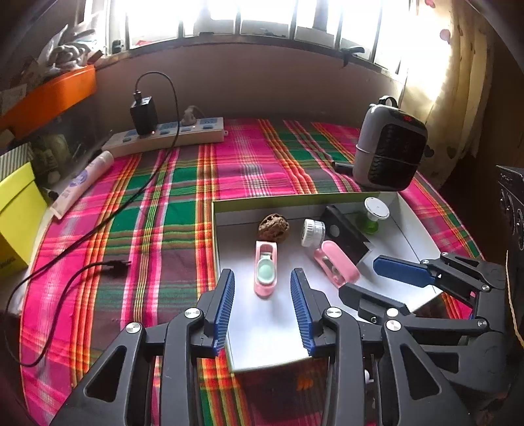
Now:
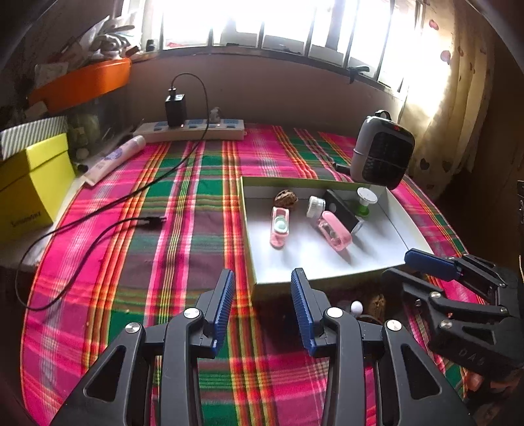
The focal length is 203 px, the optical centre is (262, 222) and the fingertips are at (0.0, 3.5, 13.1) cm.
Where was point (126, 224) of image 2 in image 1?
[91, 270]
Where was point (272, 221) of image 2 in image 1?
[256, 262]
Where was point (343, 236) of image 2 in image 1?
[348, 274]
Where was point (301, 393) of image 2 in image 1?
out of view
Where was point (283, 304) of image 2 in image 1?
[272, 377]
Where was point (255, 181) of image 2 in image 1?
[232, 205]
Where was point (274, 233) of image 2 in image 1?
[257, 283]
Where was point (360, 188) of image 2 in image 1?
[368, 199]
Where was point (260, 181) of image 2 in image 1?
[239, 204]
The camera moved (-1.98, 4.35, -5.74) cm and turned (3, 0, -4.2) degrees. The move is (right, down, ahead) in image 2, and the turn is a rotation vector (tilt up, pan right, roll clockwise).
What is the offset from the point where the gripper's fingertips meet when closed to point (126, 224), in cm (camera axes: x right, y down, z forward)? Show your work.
Same point in image 1: (91, 270)
Lens distortion: too large to triangulate
Depth ≈ 21.1 cm
Right of the camera ≈ -16.9 cm
Down from the camera ≈ 0.3 cm
Offset = (right, down, depth) − fingertips = (-16.9, 0.3, 21.1) − (0.0, 3.5, 13.1) = (-16.9, -3.2, 8.0) cm
Between the fingers? no
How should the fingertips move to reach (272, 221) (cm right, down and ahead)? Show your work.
Same point in image 1: (256, 262)
Lens distortion: small
With the camera's turn undone = (256, 262) rotated by (-3, 0, 4.2) degrees = (253, 273)
Disparity in y = 273 − 221 = 52 px
Pixels from centre = 273 − 222 = 51 px
Depth = (focal length × move down − pixels from centre × move ahead) ÷ disparity = (203 × 4.35 − 51 × (-5.74)) ÷ 52 = (883.05 − (-292.74)) ÷ 52 = 1175.79 ÷ 52 = 22.6 cm
Right of the camera = (x − centre x) × depth ÷ focal length = (272 − 262) × 22.6 ÷ 203 = 1.1 cm
Down from the camera = (y − centre y) × depth ÷ focal length = (221 − 222) × 22.6 ÷ 203 = -0.1 cm
Offset = (right, down, depth) − fingertips = (1.1, -0.1, 22.6) − (0.0, 3.5, 13.1) = (1.1, -3.6, 9.5) cm
Between the fingers? no
